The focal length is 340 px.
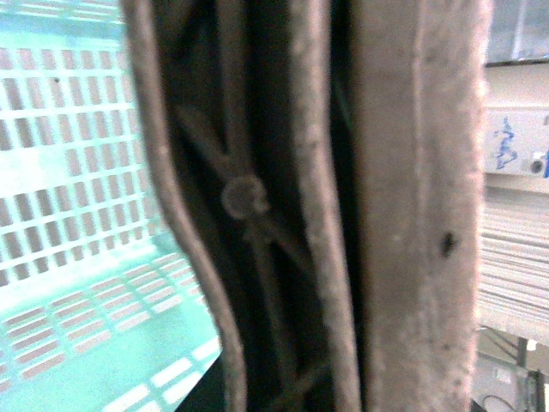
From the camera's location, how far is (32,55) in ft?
0.769

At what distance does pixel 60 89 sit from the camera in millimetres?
250

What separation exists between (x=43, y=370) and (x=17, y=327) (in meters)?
0.052

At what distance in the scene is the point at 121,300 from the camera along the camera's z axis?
27.8 centimetres

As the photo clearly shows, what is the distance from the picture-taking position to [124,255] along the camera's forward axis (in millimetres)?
313

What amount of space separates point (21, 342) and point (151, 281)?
0.320 feet

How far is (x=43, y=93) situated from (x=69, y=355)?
0.186 m

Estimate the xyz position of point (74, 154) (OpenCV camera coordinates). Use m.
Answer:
(-0.157, -0.044, 0.267)

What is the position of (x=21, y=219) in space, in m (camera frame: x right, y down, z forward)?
(-0.190, 0.006, 0.255)

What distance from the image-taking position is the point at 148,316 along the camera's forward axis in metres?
0.265

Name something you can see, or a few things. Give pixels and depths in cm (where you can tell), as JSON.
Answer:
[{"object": "handle", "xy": [412, 172]}, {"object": "basket floor", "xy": [78, 172], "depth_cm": 27.2}]

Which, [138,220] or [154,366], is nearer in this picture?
[154,366]

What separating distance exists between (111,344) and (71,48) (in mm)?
216

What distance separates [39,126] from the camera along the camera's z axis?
246mm

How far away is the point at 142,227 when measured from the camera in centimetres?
32.3

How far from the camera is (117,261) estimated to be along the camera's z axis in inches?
12.16
